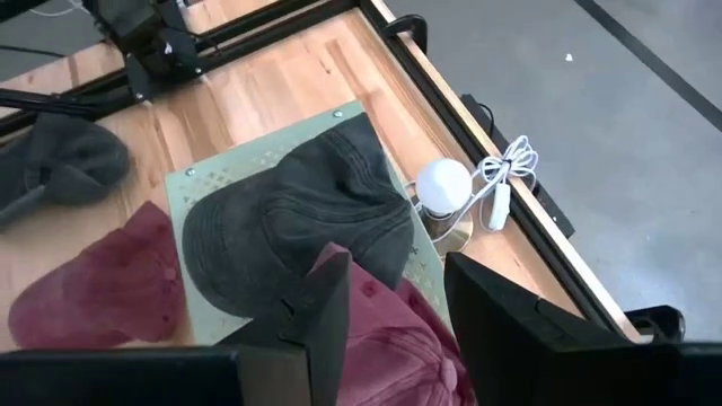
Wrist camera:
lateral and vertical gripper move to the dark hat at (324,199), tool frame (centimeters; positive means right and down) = -4.9, 5.2
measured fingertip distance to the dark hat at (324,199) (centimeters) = 21.4
